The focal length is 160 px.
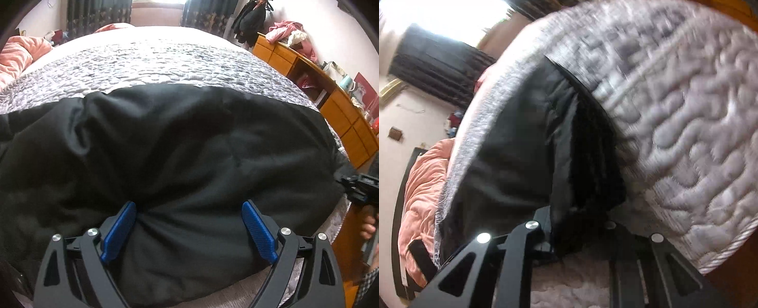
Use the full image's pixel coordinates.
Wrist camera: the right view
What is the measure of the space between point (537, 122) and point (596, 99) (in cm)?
7.6

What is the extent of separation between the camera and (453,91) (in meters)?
2.367

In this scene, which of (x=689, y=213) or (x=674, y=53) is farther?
(x=674, y=53)

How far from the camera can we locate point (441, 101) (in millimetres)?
2370

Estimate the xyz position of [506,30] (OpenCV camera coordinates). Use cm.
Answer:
(-113.7, -226.6, 205.2)

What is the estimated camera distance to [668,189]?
8.3 centimetres

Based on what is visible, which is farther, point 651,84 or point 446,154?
point 446,154

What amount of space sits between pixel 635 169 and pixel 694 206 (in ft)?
0.164

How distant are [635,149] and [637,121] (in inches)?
0.83

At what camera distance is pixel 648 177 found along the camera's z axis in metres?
0.096

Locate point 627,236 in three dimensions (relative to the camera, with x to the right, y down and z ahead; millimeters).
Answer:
(30, 42, 68)

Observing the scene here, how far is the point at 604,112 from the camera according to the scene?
0.421 ft

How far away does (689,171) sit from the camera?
0.249 ft

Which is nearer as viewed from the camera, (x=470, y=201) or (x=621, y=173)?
(x=621, y=173)

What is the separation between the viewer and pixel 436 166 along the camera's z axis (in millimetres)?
1064

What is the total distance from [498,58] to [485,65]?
26.4 centimetres

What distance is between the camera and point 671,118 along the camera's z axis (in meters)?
0.091
